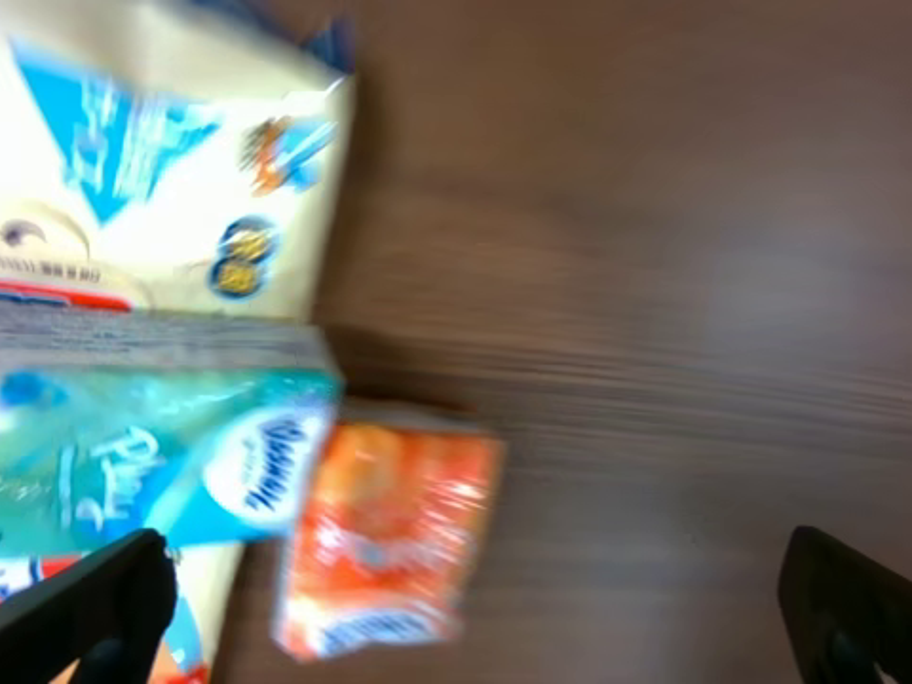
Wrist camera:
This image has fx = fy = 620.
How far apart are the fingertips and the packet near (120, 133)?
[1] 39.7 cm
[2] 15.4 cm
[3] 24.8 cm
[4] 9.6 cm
[4]
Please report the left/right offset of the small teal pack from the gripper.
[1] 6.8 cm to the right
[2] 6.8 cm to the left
[2]
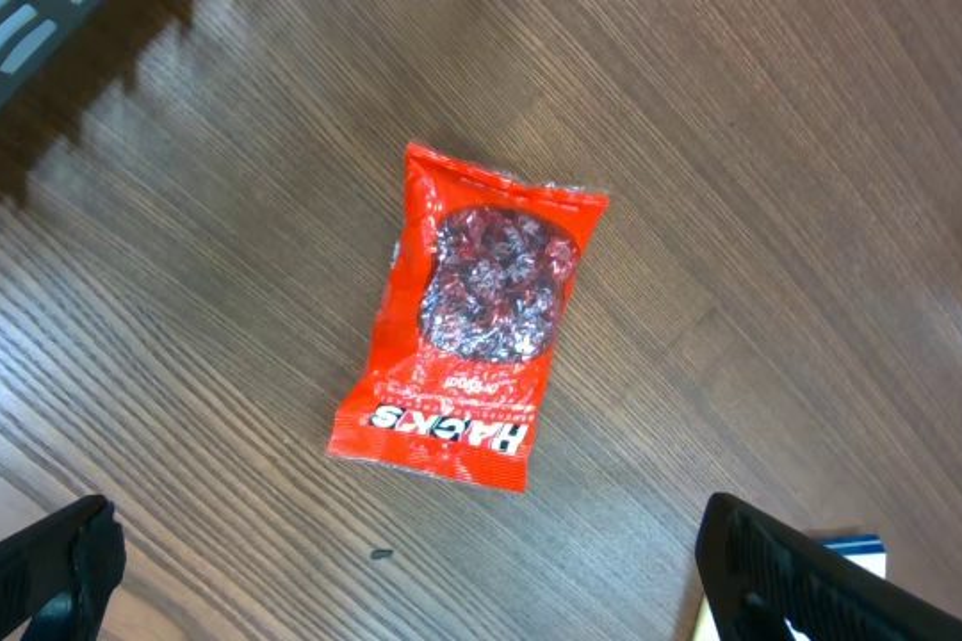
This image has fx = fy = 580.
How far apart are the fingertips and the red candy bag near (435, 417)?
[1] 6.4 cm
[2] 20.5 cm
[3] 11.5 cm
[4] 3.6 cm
[2]
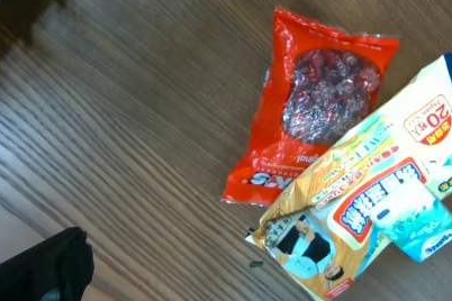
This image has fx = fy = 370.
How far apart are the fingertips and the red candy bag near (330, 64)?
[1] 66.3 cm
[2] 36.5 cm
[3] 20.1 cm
[3]
